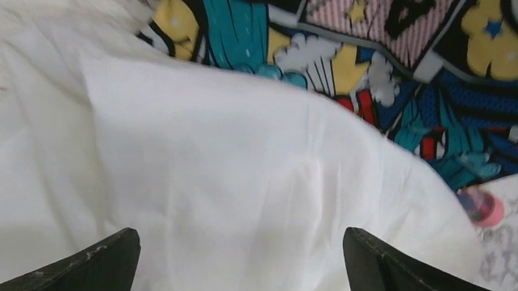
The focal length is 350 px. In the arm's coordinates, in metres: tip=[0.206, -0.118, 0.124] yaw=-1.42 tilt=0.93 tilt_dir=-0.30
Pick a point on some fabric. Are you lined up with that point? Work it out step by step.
Fabric: pixel (461, 69)
Where the gripper would land if lowered vertically: (188, 216)
Gap right in the picture ≈ 0.152 m
Gap up in the picture ≈ 0.090 m
Picture right, in the arm's axes = (cos(yaw), sin(yaw)) = (cos(-1.42), sin(-1.42)) = (0.150, -0.989)
Picture up, in the arm's axes = (-sin(yaw), cos(yaw)) = (0.989, 0.150)
Move = gap right × picture right + gap up × picture up = 0.152 × (0.150, -0.989) + 0.090 × (0.989, 0.150) = (0.112, -0.137) m
Goal = tip + move = (0.206, -0.118) + (0.112, -0.137) = (0.318, -0.255) m
Length of the move = √(0.112² + (-0.137)²) = 0.177 m
Lined up (within 0.02 m)? 0.177 ≥ 0.02, so no
